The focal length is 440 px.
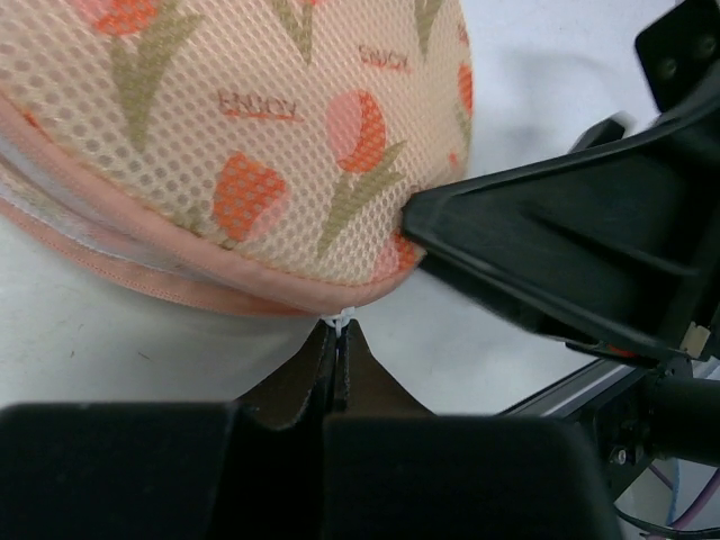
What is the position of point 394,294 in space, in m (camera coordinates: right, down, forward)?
(0.017, 0.010, 0.209)

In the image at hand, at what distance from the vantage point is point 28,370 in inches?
4.88

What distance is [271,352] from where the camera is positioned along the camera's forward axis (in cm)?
17.0

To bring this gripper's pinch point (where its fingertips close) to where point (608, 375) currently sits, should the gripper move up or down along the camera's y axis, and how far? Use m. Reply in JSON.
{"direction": "down", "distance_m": 0.058}

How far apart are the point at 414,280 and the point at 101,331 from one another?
0.446ft

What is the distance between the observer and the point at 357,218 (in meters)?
0.125

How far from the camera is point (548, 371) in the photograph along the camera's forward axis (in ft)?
0.940

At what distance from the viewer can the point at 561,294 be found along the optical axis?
0.408ft

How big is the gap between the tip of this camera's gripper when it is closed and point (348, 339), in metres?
0.030

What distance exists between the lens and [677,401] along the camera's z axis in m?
0.322

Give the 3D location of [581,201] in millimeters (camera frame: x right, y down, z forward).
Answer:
(64, -20, 126)

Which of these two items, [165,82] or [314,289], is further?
[314,289]

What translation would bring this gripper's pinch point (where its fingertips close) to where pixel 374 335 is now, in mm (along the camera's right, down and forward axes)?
(13, 11, 51)

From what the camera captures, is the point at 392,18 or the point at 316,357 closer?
the point at 316,357

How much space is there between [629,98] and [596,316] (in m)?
0.370

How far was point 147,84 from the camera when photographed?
89 millimetres

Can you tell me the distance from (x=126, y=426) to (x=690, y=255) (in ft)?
0.468

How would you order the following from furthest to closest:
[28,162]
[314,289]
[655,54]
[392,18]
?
[655,54] > [392,18] > [314,289] > [28,162]

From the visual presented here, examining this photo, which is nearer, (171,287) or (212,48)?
(212,48)

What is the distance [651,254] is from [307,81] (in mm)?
108

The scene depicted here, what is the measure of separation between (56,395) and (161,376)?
0.029m

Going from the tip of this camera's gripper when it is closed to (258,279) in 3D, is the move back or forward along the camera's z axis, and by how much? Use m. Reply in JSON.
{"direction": "back", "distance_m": 0.043}

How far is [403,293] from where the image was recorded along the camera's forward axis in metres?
0.213

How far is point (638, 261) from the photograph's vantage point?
0.124 meters

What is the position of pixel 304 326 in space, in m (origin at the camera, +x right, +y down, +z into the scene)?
(-0.022, 0.022, 0.179)

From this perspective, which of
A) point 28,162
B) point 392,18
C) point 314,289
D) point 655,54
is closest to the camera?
point 28,162
